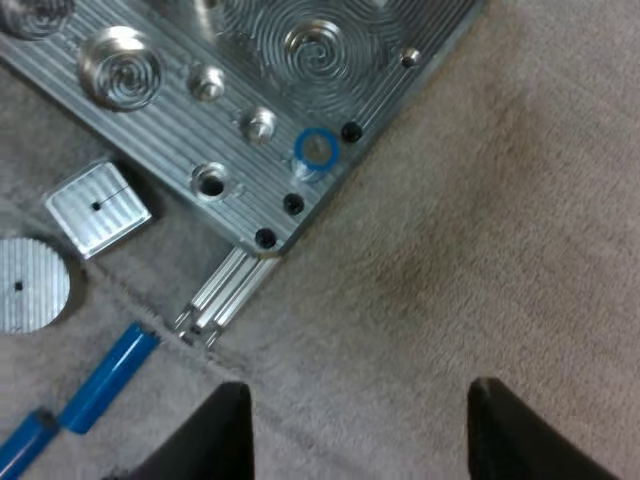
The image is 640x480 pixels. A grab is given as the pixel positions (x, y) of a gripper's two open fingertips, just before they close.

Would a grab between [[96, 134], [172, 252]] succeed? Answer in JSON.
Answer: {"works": true}

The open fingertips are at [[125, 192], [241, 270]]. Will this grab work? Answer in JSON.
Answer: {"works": false, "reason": "finger_hits_object"}

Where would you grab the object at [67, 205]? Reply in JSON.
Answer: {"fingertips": [[44, 177], [169, 248]]}

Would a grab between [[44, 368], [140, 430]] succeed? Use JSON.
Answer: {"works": true}

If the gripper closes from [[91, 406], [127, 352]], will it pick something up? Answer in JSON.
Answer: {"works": false, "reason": "too_narrow"}

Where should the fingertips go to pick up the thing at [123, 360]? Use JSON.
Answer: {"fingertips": [[82, 353], [141, 397]]}

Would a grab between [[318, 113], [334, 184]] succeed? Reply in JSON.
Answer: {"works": true}

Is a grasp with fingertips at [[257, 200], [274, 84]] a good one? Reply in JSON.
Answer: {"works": false, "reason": "misses"}

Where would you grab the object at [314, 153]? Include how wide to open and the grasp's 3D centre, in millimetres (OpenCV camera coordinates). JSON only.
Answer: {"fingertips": [[275, 129], [356, 172]], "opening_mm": 44, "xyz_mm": [-6, -47, 292]}

